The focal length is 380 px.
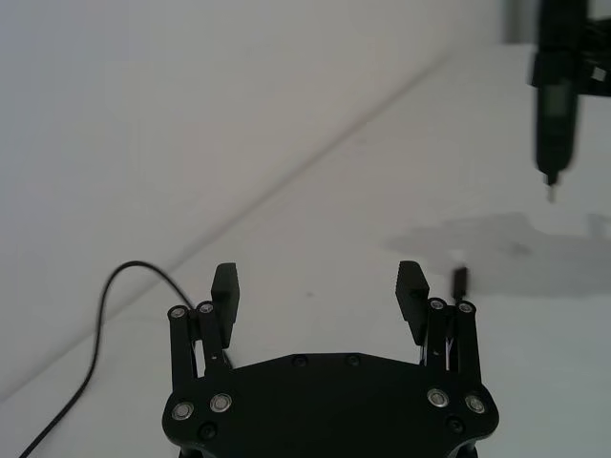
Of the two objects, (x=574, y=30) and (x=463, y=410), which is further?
(x=574, y=30)

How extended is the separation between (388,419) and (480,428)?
0.022m

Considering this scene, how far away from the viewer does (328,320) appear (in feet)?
1.096

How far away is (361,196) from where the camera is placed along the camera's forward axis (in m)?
0.468

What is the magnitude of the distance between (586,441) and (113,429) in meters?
0.333

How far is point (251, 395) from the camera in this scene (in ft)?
0.333

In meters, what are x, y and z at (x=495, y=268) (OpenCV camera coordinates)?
(0.164, 0.033, 0.320)

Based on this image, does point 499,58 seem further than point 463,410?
Yes

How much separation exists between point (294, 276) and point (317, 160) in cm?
24.0

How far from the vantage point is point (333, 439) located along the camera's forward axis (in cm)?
9.0

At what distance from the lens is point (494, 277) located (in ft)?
1.030

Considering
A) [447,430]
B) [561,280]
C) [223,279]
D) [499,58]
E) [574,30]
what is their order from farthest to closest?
[499,58] → [561,280] → [574,30] → [223,279] → [447,430]

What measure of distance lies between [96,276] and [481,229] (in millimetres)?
391

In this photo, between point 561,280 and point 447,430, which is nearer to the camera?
point 447,430

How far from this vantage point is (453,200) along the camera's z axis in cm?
40.7

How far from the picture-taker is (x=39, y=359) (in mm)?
370

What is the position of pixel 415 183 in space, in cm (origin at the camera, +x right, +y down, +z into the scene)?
(13.4, -5.7, 45.4)

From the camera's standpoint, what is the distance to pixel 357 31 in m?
0.553

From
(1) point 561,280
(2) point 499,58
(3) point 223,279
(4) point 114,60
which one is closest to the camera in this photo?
(3) point 223,279

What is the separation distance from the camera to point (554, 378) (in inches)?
9.46

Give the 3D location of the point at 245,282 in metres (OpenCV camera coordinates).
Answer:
(-0.063, 0.056, 0.405)

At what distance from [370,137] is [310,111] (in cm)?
10.6

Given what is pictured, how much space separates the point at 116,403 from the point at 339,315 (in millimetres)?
209
